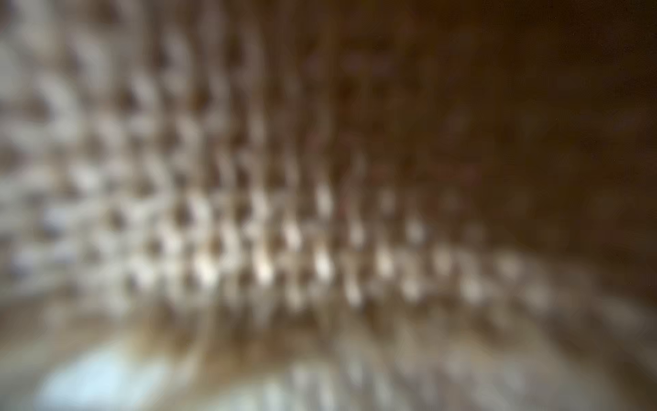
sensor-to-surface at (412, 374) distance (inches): 2
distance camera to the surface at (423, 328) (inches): 2
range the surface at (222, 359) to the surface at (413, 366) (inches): 2
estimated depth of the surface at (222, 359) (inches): 2
